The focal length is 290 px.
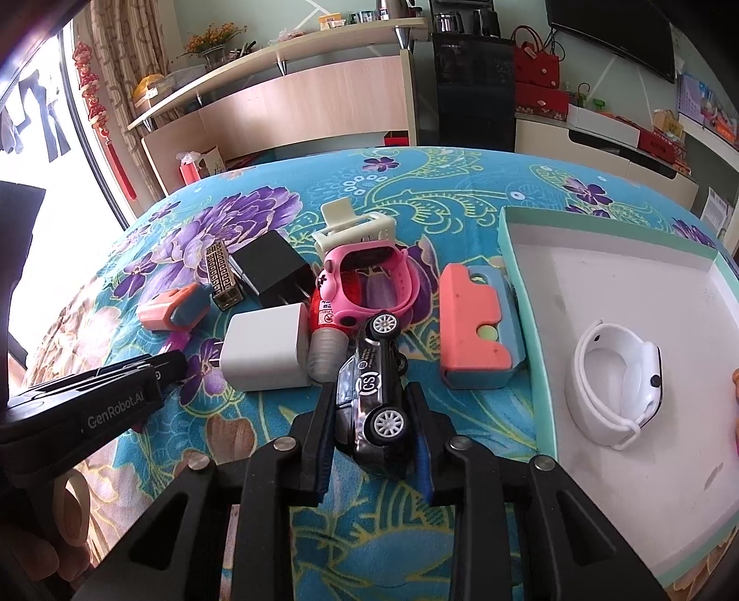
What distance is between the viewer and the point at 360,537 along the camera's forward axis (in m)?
0.087

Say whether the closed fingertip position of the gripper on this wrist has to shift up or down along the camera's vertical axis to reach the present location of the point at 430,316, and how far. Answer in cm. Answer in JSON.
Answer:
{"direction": "up", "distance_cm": 3.7}

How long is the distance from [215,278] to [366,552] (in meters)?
0.197

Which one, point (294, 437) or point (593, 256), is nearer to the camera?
point (294, 437)

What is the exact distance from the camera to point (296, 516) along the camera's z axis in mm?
94

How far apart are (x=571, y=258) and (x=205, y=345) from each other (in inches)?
10.38

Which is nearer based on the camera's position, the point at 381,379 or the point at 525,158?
the point at 381,379

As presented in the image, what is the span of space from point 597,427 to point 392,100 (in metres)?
1.409

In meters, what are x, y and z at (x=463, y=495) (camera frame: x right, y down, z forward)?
(0.025, 0.047, 0.061)

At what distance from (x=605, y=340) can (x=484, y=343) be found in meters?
0.076

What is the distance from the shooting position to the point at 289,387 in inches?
5.28

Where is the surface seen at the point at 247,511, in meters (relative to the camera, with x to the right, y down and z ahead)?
(-0.028, 0.045, 0.051)

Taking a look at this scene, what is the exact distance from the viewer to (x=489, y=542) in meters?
0.042

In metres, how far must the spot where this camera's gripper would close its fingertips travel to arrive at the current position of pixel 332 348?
0.029

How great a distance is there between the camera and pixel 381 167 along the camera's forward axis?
0.288 metres

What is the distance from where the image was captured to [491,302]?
0.134 m

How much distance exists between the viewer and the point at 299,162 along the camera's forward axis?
355 millimetres

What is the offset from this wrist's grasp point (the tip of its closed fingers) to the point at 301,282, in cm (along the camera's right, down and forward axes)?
(-4.2, -5.8, 3.9)

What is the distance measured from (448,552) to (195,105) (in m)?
2.007

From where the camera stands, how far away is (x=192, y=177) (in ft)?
3.465

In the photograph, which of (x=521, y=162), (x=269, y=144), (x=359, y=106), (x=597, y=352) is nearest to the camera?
(x=597, y=352)

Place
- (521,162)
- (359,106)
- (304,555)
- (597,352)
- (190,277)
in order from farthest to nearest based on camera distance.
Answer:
(359,106)
(521,162)
(190,277)
(597,352)
(304,555)

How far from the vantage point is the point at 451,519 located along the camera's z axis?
86 millimetres

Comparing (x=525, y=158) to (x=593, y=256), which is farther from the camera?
(x=525, y=158)

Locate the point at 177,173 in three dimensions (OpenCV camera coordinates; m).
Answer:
(-0.992, -0.749, 1.081)

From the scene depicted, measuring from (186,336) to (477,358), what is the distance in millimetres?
179

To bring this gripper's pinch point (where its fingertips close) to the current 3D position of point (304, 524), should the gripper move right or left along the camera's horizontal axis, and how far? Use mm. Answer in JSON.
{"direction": "left", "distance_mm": 27}
